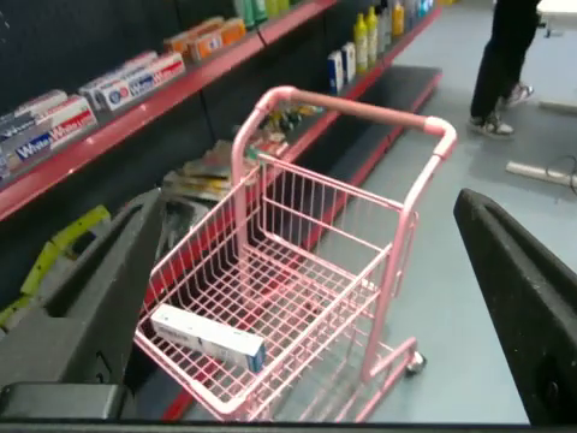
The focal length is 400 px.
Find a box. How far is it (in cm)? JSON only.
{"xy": [209, 337], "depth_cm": 70.6}
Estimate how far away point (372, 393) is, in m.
1.221
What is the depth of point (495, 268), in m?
0.110
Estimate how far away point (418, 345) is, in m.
1.291
